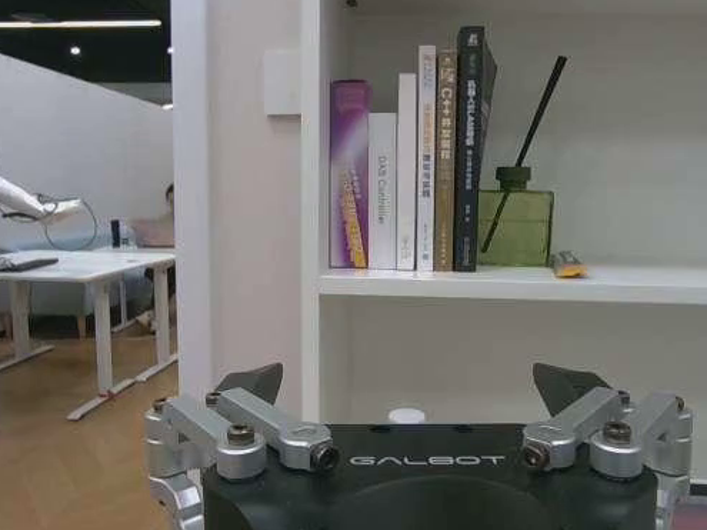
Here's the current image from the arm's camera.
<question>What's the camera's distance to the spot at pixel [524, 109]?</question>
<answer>75.2 cm</answer>
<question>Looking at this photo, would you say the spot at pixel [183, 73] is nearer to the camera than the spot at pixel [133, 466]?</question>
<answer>Yes</answer>
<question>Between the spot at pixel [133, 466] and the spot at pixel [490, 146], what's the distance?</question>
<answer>225.3 cm</answer>
